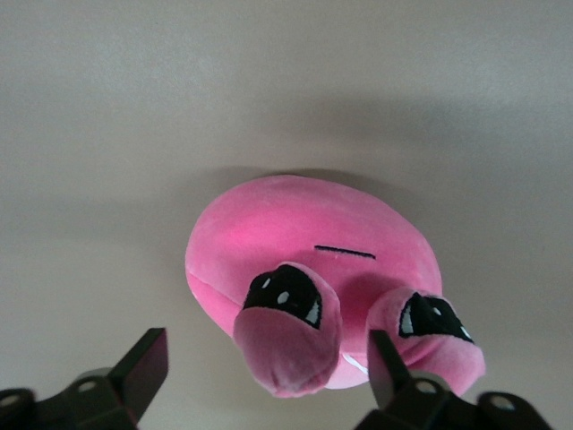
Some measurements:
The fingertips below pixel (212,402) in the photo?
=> No
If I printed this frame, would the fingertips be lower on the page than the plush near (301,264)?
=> Yes
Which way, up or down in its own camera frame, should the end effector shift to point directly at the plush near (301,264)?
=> Up
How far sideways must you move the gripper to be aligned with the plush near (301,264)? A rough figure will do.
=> 16 millimeters to the right
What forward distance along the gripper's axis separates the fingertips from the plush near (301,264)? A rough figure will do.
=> 15 millimeters
